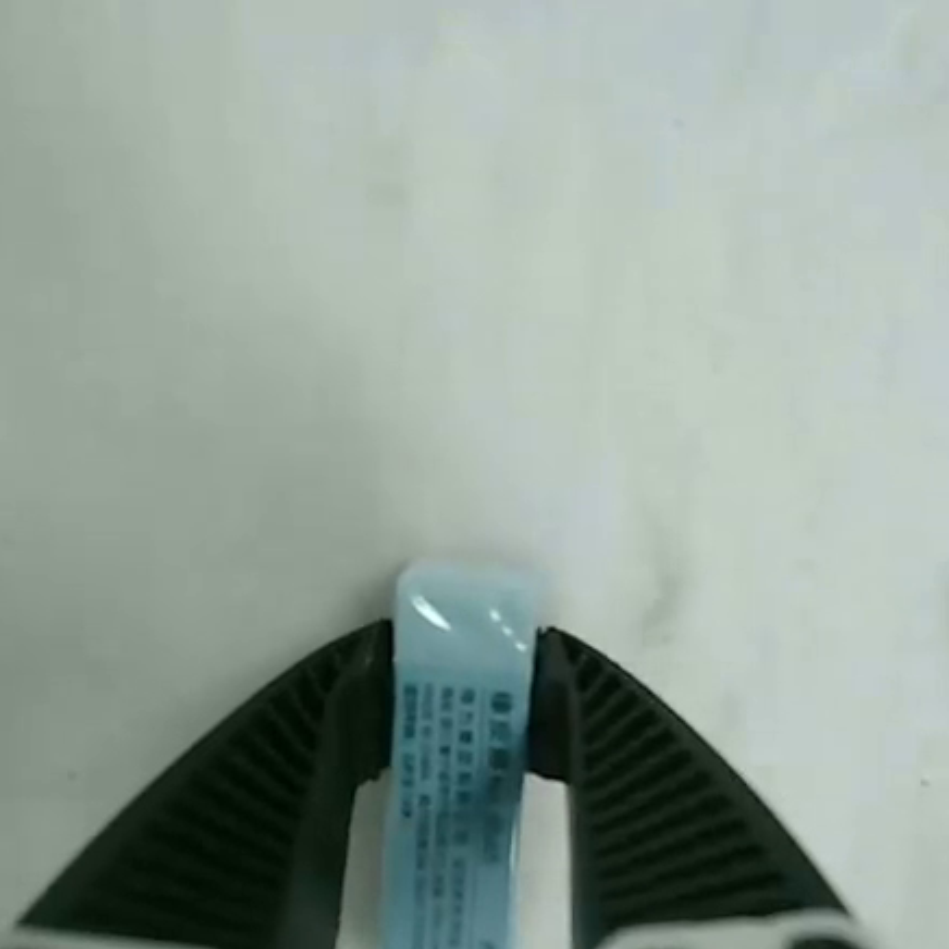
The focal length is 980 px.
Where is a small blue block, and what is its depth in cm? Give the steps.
Pixel: (464, 762)
Edges: (390, 802), (521, 807)
Apparent size = √((521 − 390)² + (807 − 802)²) = 131 px
Actual size ≈ 1.8 cm
Distance = focal length × actual size ÷ apparent size = 980 × 1.8 ÷ 131 = 13.5 cm
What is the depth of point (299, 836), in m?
0.098
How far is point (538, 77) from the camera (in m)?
0.134
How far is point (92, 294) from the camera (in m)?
0.140
